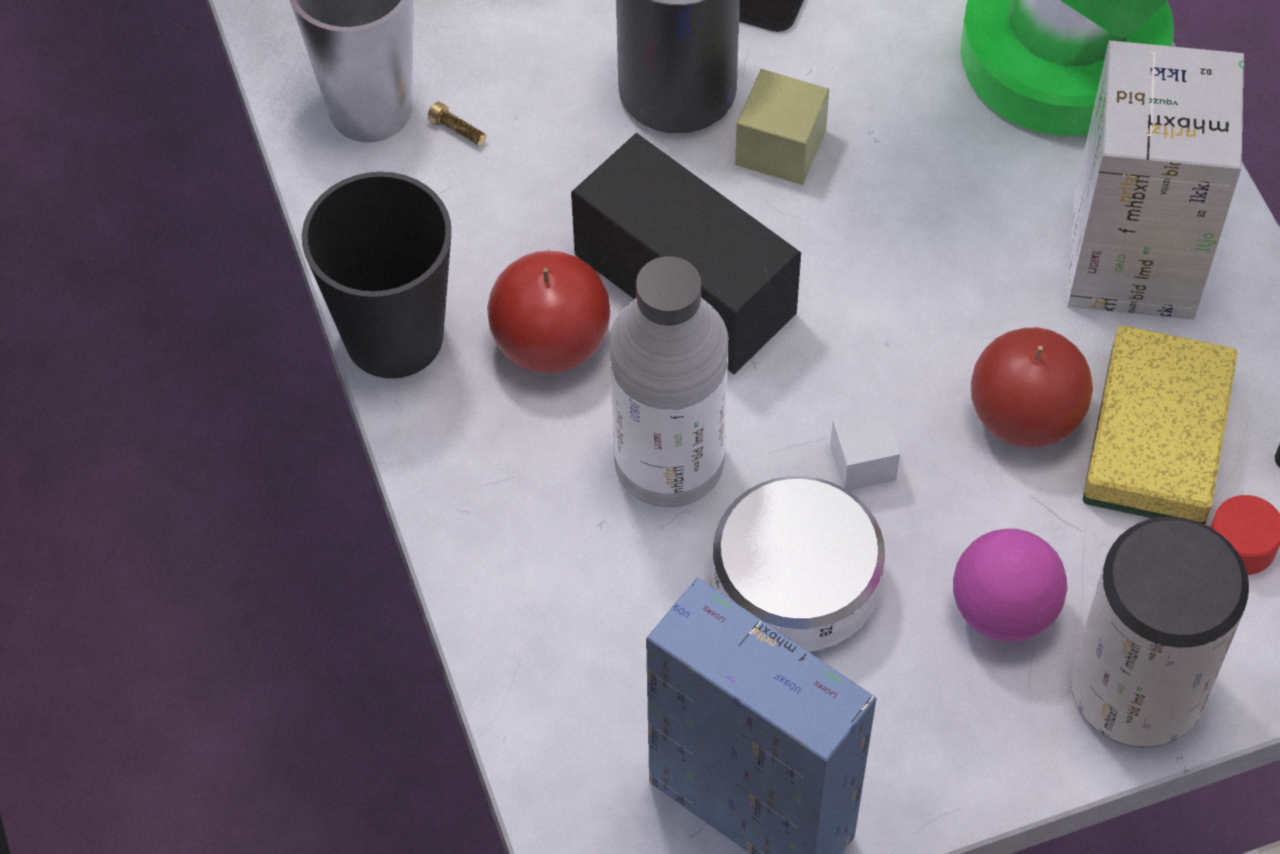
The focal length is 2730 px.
**Is the bolt @ 455,123 nearer the camera than the box @ 754,729, or is it the reverse? Answer in a sentence.**
Between the box @ 754,729 and the bolt @ 455,123, the nearer to the camera turns out to be the box.

**What's the range from the camera to the cube @ 781,126? Answer in a sentence.**
The z-distance from the camera to the cube @ 781,126 is 1.46 m.

**depth from camera for the bottle @ 669,387
Answer in a sentence.**
The bottle @ 669,387 lies at roughly 1.29 m from the camera.

**Camera distance of pixel 903,208? Answer in a sentence.**
The distance between the lens and pixel 903,208 is 1.48 m.

